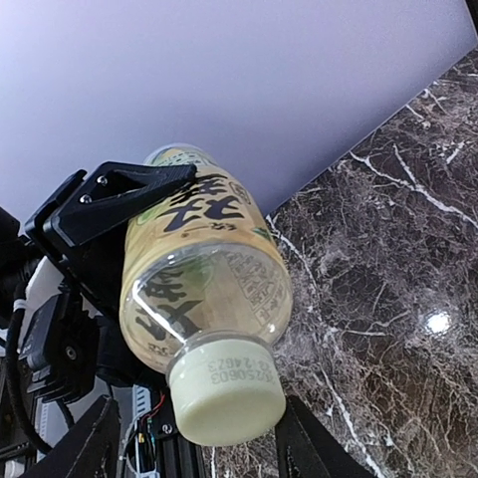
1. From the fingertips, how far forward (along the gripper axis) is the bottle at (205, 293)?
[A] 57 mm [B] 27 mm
B
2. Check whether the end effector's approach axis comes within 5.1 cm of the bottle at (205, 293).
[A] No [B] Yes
B
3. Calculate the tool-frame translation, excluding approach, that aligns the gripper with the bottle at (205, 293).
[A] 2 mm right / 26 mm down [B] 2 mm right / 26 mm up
B
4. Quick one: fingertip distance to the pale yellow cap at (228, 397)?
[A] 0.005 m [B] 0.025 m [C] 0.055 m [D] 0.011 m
B
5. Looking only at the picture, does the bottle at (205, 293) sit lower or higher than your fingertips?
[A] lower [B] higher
B
